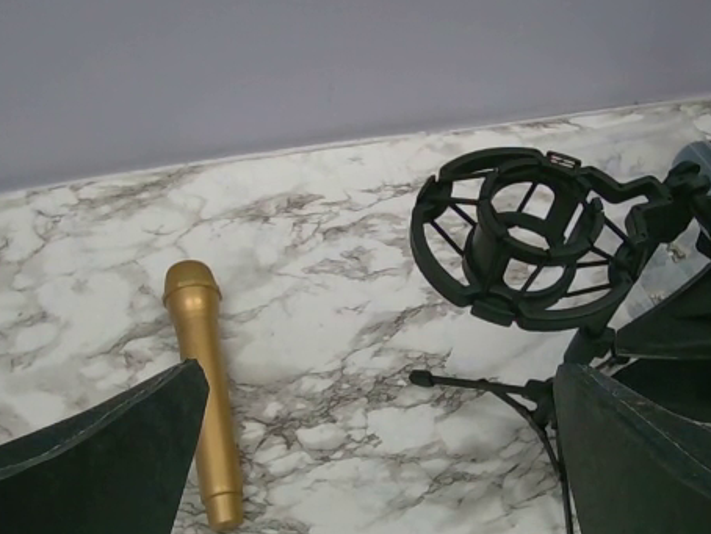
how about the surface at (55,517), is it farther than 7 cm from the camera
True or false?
true
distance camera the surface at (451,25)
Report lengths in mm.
about 636 mm
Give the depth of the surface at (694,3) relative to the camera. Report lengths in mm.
about 674 mm
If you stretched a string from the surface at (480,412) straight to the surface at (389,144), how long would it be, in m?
about 0.341 m
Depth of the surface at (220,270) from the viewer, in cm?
about 60.6 cm
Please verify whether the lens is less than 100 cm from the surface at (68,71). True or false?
true
